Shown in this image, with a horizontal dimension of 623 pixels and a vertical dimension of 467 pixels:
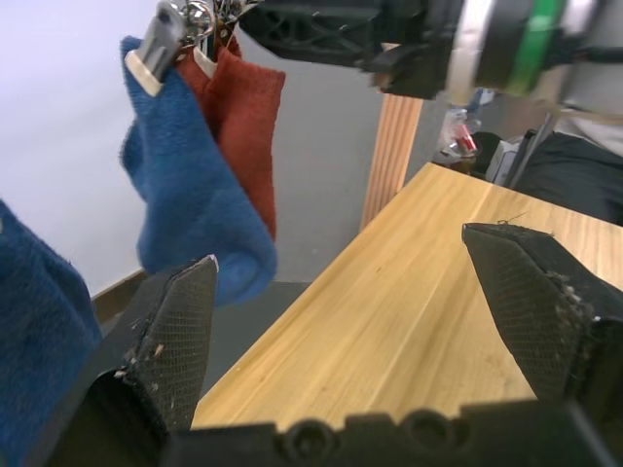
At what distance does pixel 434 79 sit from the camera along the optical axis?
15.8cm

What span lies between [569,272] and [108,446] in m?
0.086

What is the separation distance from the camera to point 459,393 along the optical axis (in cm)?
27.2

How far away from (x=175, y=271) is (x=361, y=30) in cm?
11.2

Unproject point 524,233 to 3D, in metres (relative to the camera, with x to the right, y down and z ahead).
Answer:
(0.048, 0.001, 0.086)

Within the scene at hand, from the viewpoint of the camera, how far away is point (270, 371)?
281mm

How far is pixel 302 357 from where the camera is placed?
291 mm

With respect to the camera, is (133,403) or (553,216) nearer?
(133,403)

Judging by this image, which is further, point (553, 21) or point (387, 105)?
point (387, 105)

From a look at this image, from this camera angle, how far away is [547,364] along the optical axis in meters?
0.072

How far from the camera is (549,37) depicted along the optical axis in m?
0.138

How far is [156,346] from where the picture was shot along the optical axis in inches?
2.63

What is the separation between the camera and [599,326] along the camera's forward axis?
0.061 meters

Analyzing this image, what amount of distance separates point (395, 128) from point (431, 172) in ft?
0.243

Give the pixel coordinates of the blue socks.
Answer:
(189, 203)

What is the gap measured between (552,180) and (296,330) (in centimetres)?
81.9

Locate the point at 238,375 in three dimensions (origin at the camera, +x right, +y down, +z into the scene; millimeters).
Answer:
(-55, 105, 278)

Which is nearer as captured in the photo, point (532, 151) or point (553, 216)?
point (553, 216)
